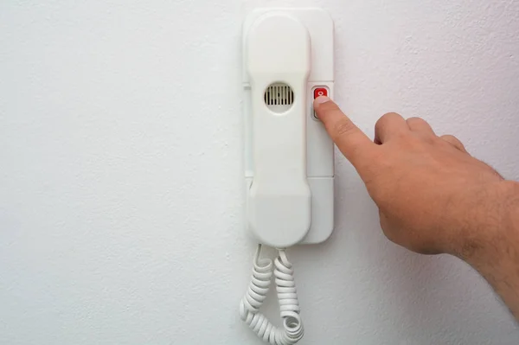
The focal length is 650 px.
The camera's distance to the handset grip at x=279, y=131 comes out to 59.6 cm.
The photo places point x=169, y=174 at a depth of 63.0 cm.
Between point x=515, y=243 and point x=362, y=287, the object deeper in the scene is point x=362, y=287.
The distance between the lens and point x=34, y=88 is 61.9 cm.
distance from the handset grip at x=279, y=131 to point x=515, y=243 is roughly 22.1 cm
The direct distance between point x=362, y=287 and point x=34, y=88 works out to 37.2 cm.
